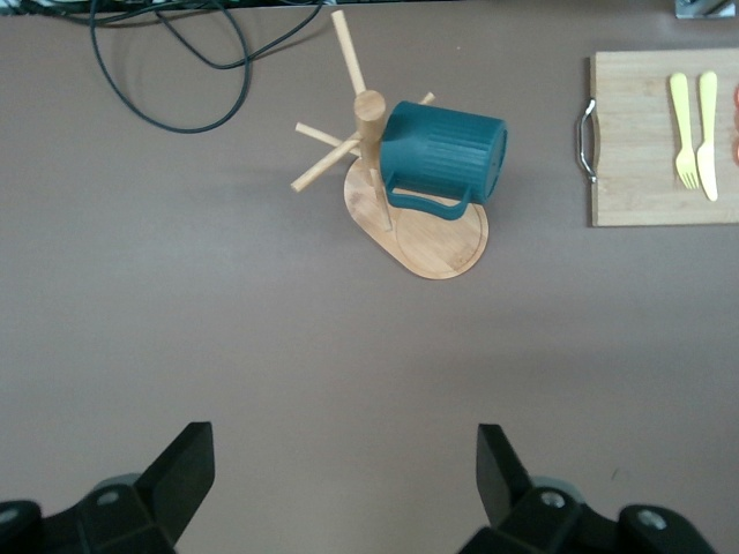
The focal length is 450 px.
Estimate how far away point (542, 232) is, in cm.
63.7
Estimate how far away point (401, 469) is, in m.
0.649
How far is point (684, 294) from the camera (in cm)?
63.9
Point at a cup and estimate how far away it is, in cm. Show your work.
Pixel: (442, 152)
Edges: (430, 212), (450, 109)
Size in pixels = √((450 − 430)² + (212 − 109)²) = 105 px
True size ≈ 9.0 cm
Depth = focal length × true size / size in pixels = 450 × 9.0 / 105 = 38.6 cm
